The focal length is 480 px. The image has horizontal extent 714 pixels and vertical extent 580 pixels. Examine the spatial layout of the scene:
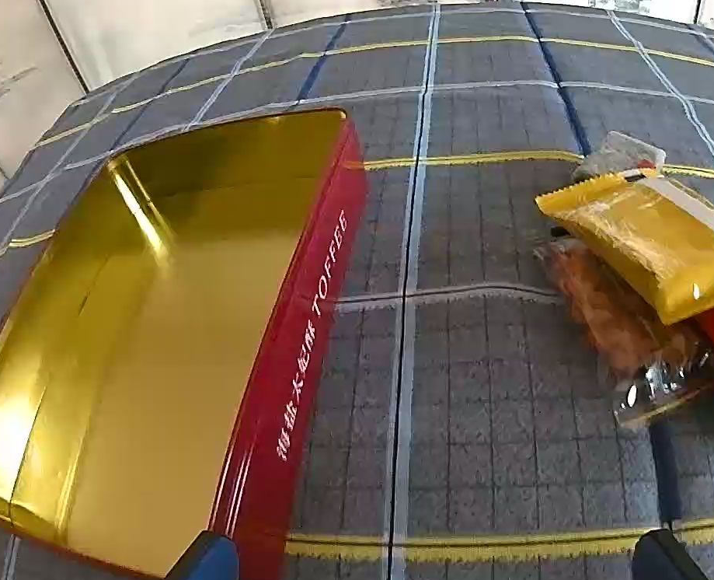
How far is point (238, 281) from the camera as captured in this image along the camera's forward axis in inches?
9.93

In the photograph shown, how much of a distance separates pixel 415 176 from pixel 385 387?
140mm

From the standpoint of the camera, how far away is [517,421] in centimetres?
16.8

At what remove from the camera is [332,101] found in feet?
1.200

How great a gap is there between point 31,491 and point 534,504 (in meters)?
0.247

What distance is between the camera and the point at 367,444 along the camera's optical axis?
177 millimetres

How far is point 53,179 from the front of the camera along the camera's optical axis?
440 millimetres

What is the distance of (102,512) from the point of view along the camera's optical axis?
0.601 ft

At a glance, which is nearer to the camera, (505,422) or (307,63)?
(505,422)

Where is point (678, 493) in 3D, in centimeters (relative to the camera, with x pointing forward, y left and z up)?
(13.3, -11.6, -7.0)

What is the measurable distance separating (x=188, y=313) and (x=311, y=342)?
92 millimetres

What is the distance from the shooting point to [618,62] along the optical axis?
1.170ft

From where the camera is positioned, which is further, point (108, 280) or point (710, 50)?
point (710, 50)

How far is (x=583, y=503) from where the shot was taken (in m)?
0.141

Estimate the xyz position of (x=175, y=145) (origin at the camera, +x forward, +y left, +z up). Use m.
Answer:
(0.285, 0.118, 0.097)

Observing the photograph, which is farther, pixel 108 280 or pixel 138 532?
pixel 108 280

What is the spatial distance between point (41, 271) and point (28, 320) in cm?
2.9

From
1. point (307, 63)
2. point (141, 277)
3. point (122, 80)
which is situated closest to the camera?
point (141, 277)

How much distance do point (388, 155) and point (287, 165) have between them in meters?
0.063

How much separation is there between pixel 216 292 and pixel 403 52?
299 millimetres

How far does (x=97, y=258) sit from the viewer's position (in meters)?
0.286

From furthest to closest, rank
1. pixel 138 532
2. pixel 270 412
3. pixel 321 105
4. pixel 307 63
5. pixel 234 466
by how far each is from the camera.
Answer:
pixel 307 63, pixel 321 105, pixel 138 532, pixel 270 412, pixel 234 466

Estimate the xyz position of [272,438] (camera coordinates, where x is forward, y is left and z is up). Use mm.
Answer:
(153, 29, -48)
